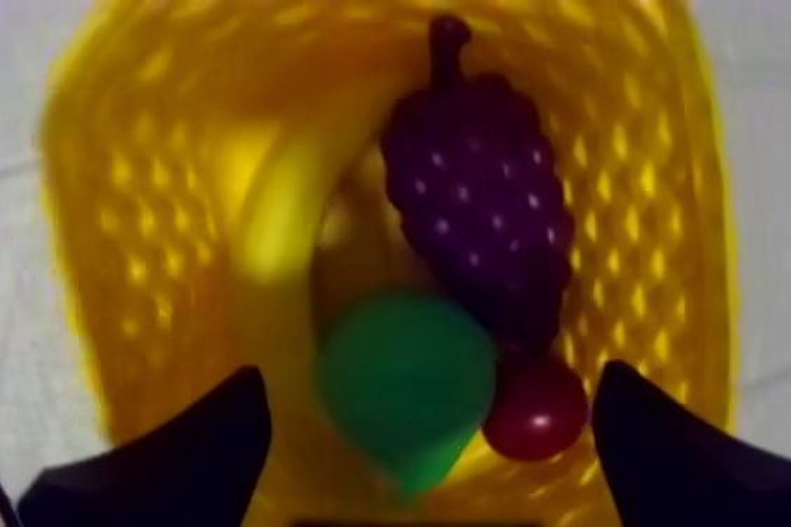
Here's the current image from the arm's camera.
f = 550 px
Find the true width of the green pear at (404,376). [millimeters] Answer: 56 mm
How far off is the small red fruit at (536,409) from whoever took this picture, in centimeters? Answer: Maybe 17.8 cm.
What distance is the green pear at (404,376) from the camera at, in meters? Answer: Close to 0.166 m.
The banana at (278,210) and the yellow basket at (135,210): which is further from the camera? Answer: The banana lies farther out.
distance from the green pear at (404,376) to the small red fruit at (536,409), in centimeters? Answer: They're about 4.7 cm apart.
